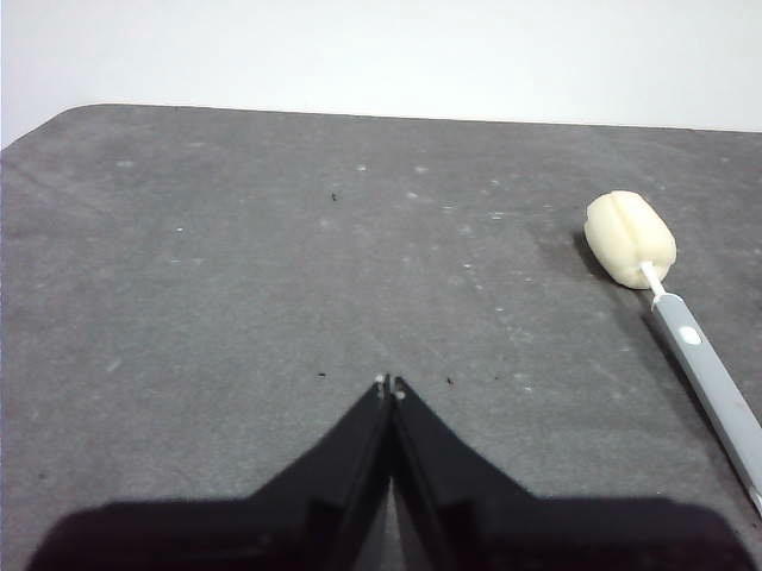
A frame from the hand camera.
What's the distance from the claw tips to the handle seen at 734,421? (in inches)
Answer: 9.3
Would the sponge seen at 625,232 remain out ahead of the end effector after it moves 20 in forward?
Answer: No
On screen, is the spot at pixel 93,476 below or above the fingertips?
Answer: Below
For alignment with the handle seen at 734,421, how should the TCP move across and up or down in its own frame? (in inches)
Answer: right 6.9 and down 3.6
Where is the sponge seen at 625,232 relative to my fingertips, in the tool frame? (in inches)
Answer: right 6.6, down 1.2 and forward 10.8
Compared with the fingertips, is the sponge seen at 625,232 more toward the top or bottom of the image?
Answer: Top
